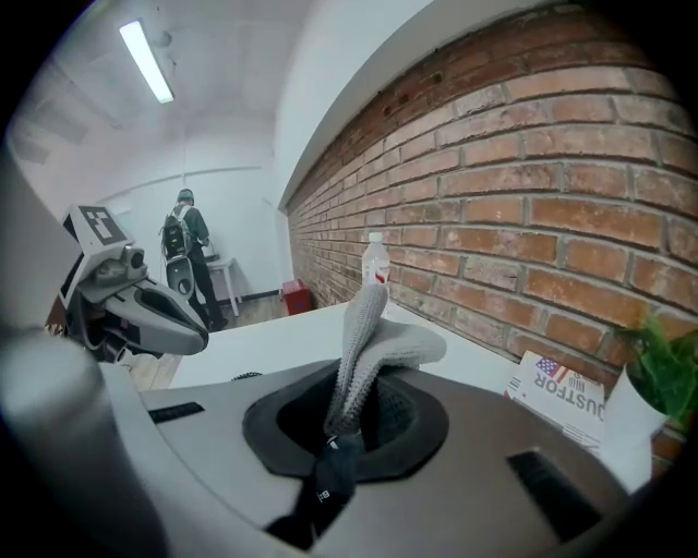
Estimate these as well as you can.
**What's the camera's distance to the spot at pixel (235, 306) (m)?**
1.98

**How far is the spot at pixel (319, 207) from where the picture was taken (m)?**
1.05

**How far is it from the spot at pixel (319, 207) over to the spot at pixel (235, 306) (m)?**
1.87

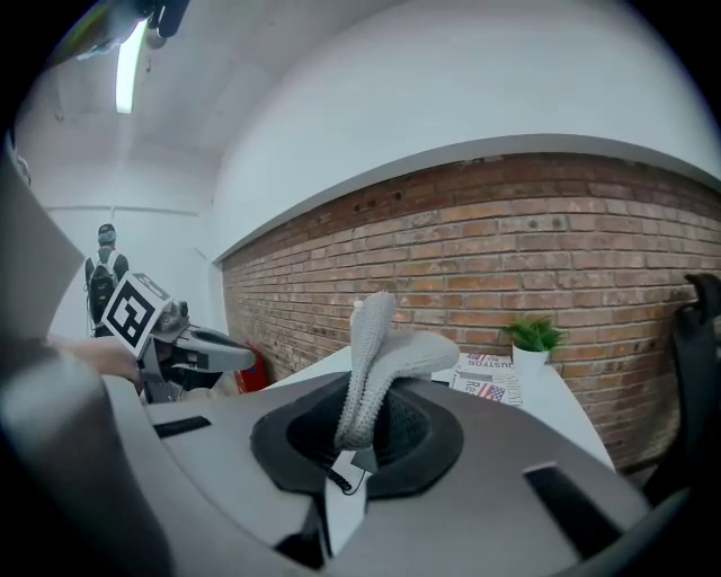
**What's the camera's distance to the grey cloth at (377, 360) (m)?**
0.09

**How far is the spot at pixel (428, 144) from where the picture was taken (m)?**
0.40

**How far is it from the spot at pixel (521, 285) over to the grey cloth at (377, 360) (m)?**
0.58

